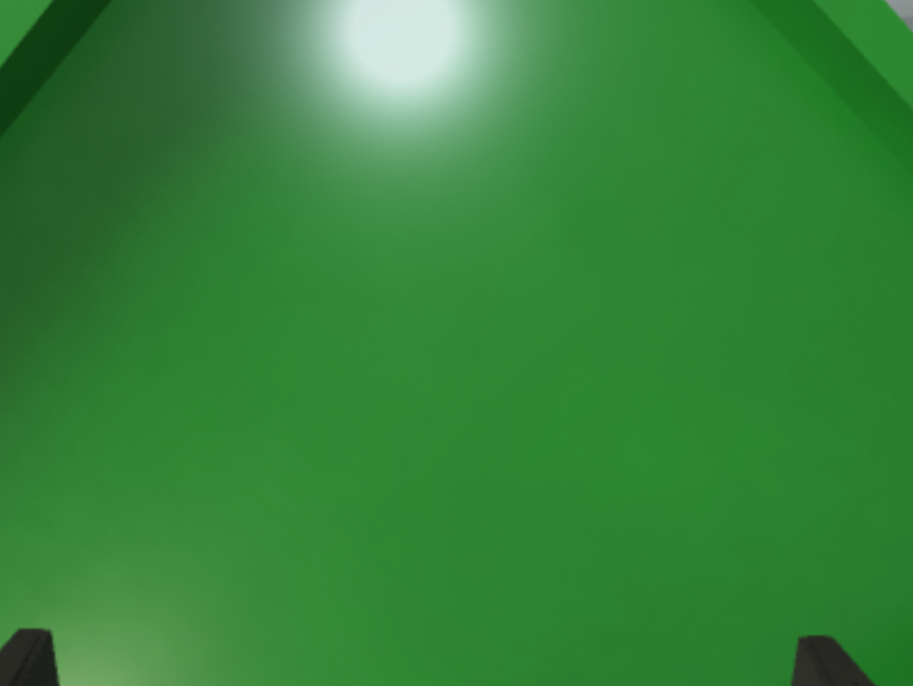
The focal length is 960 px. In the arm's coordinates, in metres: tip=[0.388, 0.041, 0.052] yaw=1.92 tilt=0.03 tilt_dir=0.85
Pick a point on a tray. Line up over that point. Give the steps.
Tray: at (428, 318)
Where the gripper would land: (419, 366)
Gap right in the picture ≈ 0.002 m
Gap up in the picture ≈ 0.010 m
Picture right, in the arm's axes = (cos(yaw), sin(yaw)) = (cos(1.92), sin(1.92)) = (-0.342, 0.940)
Picture up, in the arm's axes = (-sin(yaw), cos(yaw)) = (-0.940, -0.342)
Move = gap right × picture right + gap up × picture up = 0.002 × (-0.342, 0.940) + 0.010 × (-0.940, -0.342) = (-0.010, -0.002) m
Goal = tip + move = (0.388, 0.041) + (-0.010, -0.002) = (0.378, 0.039) m
Distance to move = √((-0.010)² + (-0.002)²) = 0.010 m
Already lined up (within 0.02 m)? 0.010 < 0.02, so yes
